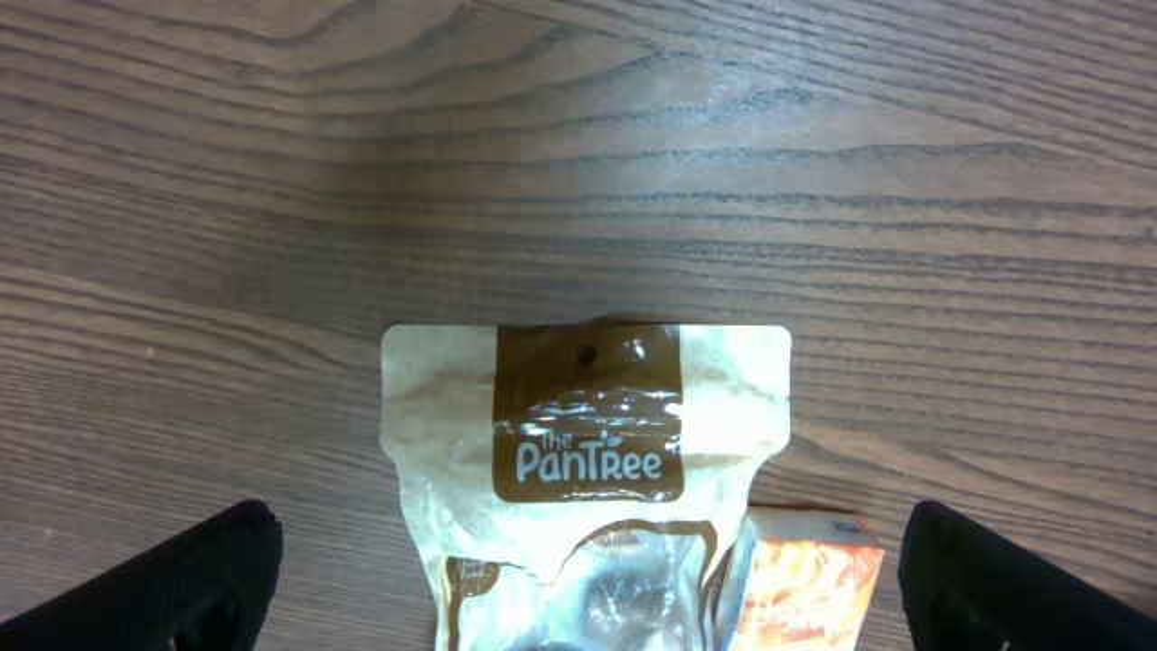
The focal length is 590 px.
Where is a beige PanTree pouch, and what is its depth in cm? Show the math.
Pixel: (581, 436)
Endpoints: (400, 487), (749, 487)
Apparent size = 749 - 400 = 349 px
Actual size: about 13.4 cm
Depth = focal length * actual size / apparent size = 590 * 13.4 / 349 = 22.7 cm
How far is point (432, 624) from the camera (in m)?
0.265
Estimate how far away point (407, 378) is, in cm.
22.0
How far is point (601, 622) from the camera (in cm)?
24.3
